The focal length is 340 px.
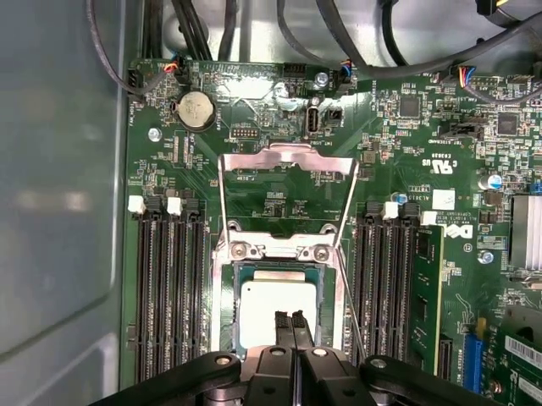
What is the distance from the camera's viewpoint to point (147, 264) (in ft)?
0.633

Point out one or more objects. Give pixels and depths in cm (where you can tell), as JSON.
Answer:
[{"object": "motherboard socket", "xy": [236, 296], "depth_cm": 19.4}, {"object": "cpu", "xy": [273, 307]}]

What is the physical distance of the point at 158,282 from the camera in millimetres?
193

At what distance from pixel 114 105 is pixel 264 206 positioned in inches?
3.93

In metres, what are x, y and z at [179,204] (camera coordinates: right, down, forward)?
(-0.047, -0.003, 0.178)

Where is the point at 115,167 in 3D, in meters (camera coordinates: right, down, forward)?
(-0.086, -0.024, 0.186)

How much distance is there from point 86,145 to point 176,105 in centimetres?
5.3

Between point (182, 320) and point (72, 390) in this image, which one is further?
point (182, 320)

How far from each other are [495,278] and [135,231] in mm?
214

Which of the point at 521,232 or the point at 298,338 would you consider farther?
the point at 521,232

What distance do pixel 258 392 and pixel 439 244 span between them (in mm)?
121

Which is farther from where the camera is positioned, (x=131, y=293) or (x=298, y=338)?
(x=131, y=293)

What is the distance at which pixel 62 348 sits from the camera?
143mm

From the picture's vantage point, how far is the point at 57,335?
0.139 meters

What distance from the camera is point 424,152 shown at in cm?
19.6

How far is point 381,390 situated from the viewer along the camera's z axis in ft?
0.332

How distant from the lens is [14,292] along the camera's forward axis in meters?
0.114

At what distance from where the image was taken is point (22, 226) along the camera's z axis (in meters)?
0.117
